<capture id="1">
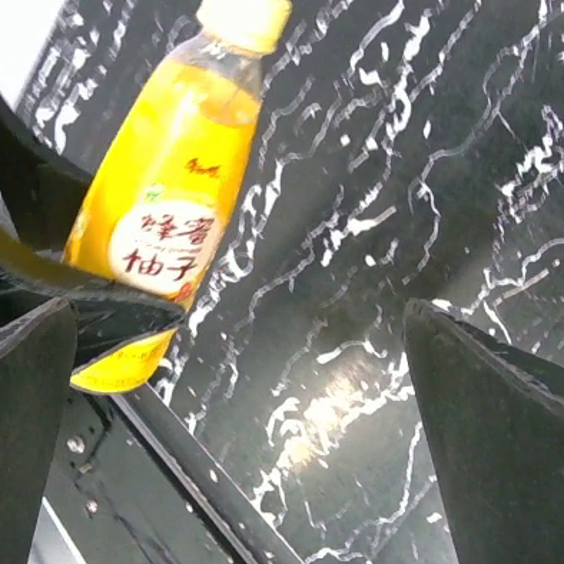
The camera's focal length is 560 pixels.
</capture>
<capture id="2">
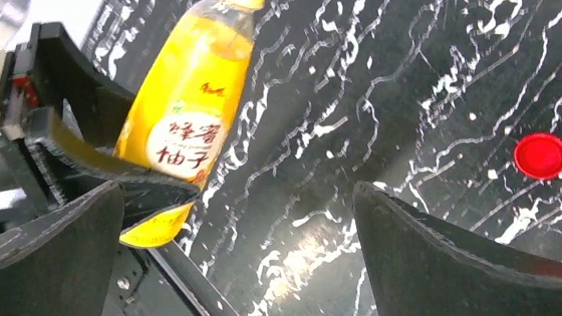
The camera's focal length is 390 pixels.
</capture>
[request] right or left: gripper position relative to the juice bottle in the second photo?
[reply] right
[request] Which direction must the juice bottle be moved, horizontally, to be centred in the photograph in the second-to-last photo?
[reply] right
